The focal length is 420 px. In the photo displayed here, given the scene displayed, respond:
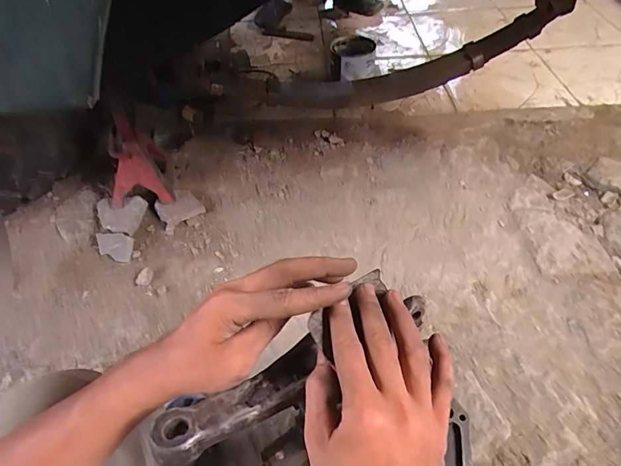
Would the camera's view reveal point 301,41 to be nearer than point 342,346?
No

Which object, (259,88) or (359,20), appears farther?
(359,20)

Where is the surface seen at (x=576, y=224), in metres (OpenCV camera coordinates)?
(0.660, -0.021, 1.044)

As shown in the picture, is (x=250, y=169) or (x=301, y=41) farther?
(x=301, y=41)

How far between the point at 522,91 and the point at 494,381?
1.021 meters

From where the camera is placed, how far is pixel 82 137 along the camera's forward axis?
3.490 feet

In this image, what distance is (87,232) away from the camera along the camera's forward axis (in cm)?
106.2

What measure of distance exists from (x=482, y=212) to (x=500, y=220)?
0.153 feet

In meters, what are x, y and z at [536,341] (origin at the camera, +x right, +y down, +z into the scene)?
(0.465, 0.223, 0.867)

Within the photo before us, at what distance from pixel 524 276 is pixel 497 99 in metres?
0.692

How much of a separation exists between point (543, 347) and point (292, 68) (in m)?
1.240

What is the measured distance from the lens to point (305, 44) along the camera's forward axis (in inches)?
63.31

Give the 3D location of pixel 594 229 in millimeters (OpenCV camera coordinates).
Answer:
(706, -9, 1044)

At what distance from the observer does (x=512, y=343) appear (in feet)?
2.834

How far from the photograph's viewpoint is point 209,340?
0.276 metres

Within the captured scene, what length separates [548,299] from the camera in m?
0.924

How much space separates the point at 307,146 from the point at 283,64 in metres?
0.471

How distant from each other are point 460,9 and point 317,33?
57.2cm

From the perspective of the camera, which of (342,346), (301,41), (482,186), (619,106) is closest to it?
(342,346)

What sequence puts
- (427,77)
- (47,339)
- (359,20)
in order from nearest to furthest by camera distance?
(47,339) → (427,77) → (359,20)

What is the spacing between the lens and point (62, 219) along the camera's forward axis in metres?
1.081

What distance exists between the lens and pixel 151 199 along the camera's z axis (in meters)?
1.097

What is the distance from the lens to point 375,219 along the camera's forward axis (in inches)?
42.72
